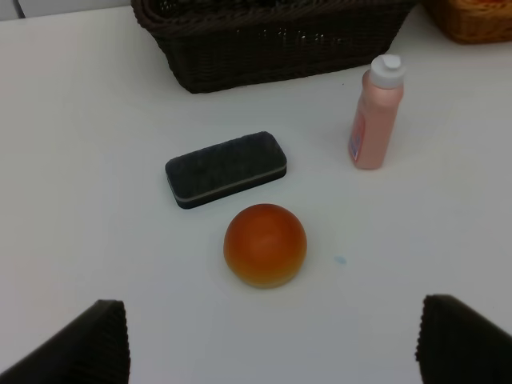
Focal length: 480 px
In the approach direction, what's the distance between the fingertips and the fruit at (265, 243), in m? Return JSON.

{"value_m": 0.230}

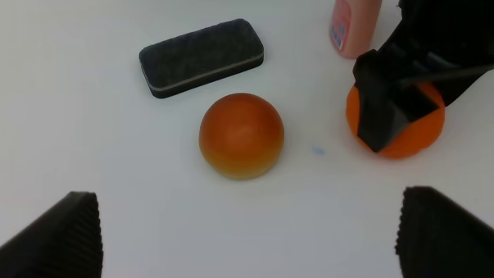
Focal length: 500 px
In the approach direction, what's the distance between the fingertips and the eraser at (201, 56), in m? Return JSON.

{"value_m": 0.328}

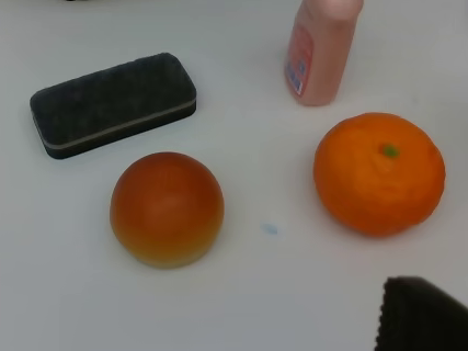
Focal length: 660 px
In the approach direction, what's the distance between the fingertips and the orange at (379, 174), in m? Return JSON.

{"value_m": 0.213}

